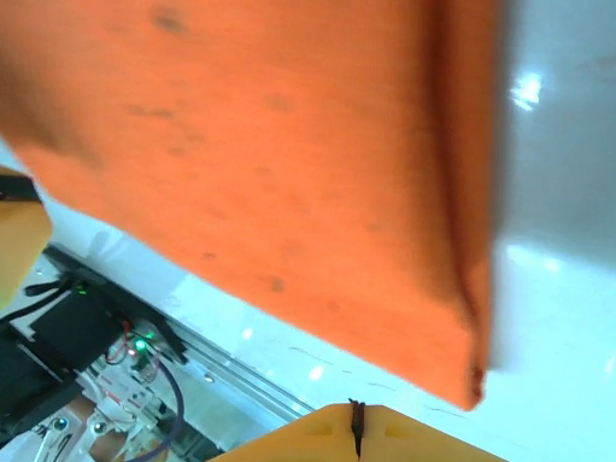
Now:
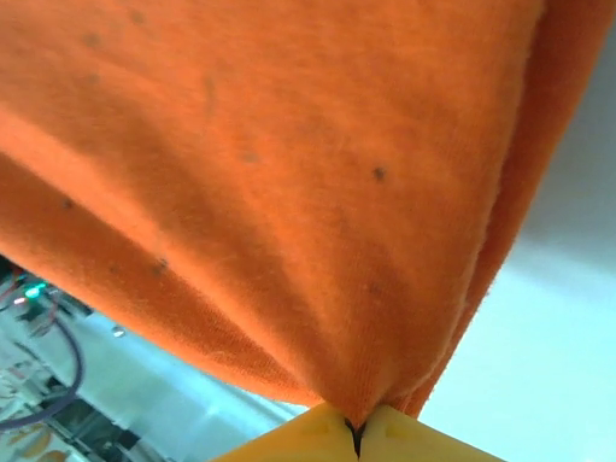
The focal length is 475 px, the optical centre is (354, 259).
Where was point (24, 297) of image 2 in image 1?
[135, 349]
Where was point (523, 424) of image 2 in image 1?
out of view
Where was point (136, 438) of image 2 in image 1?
hidden
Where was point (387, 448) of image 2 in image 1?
on the gripper
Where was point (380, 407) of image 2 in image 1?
on the gripper
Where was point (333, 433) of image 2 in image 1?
on the gripper
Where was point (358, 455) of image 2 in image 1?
on the gripper
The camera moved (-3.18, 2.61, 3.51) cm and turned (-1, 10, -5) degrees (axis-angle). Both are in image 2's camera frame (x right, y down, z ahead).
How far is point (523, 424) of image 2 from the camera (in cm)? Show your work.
Match in image 1: out of view, so can't triangulate
Depth ≈ 14.6 cm
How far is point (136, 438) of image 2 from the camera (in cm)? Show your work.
Match in image 1: hidden, so can't triangulate
Depth ≈ 73.4 cm
